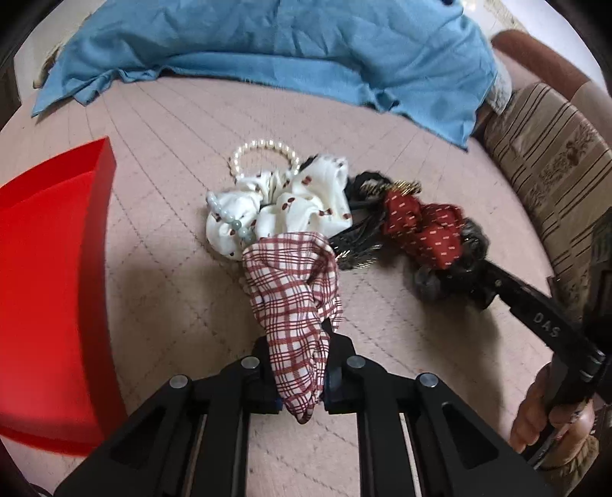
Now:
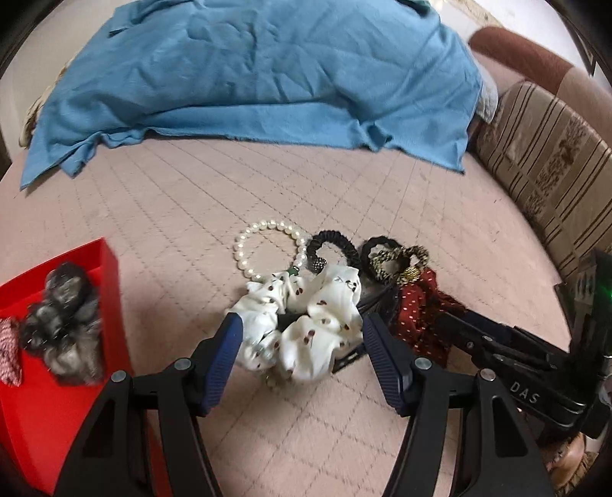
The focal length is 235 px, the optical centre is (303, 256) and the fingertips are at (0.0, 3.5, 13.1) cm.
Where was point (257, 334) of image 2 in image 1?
[236, 212]
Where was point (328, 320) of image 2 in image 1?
[311, 197]
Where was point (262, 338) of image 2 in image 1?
[240, 217]
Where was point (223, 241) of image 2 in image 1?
[220, 153]
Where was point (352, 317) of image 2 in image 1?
[336, 197]
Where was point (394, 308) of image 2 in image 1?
[382, 218]
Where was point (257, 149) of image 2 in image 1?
[266, 91]
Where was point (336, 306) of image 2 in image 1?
[320, 182]
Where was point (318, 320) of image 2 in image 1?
[304, 198]
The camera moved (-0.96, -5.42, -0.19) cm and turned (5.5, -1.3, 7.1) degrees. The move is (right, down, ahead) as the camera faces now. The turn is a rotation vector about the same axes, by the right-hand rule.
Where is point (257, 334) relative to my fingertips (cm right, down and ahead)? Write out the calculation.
Match in image 1: (236, 212)
Lens distortion: small
Corrected for the turn = (236, 212) rotated by (-5.5, 1.3, -7.1) degrees = (239, 243)
Parallax in y = 243 - 334 = -91 px
Pixels from centre = 243 - 256 = -13 px
Depth = (focal length × move down - pixels from centre × move ahead) / parallax = (235 × (-5.42) - (-13) × (-0.19)) / (-91) = (-1273.7 - 2.47) / (-91) = -1276.17 / (-91) = 14.0 cm
Right of the camera ≈ -2.9 cm
Down from the camera ≈ 4.9 cm
From the fingertips = (right, down, depth) - fingertips = (-2.9, 4.9, 14.0) - (0.0, 3.5, 13.1) = (-2.9, 1.4, 0.9) cm
If I closed now, would that point be between the fingertips? maybe
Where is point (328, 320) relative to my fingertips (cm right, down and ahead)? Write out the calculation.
Match in image 1: (311, 197)
Lens distortion: small
Corrected for the turn = (311, 197) rotated by (-5.5, 1.3, -7.1) degrees = (310, 220)
Parallax in y = 220 - 320 = -100 px
Pixels from centre = 220 - 256 = -36 px
Depth = (focal length × move down - pixels from centre × move ahead) / parallax = (235 × (-5.42) - (-36) × (-0.19)) / (-100) = (-1273.7 - 6.84) / (-100) = -1280.54 / (-100) = 12.8 cm
Right of the camera = (x - centre x) × depth / focal length = (328 - 303) × 12.8 / 235 = 1.4 cm
Down from the camera = (y - centre y) × depth / focal length = (320 - 256) × 12.8 / 235 = 3.5 cm
From the fingertips = (right, down, depth) - fingertips = (1.4, 3.5, 12.8) - (0.0, 3.5, 13.1) = (1.4, 0.0, -0.3) cm
If I closed now, would that point be between the fingertips? yes
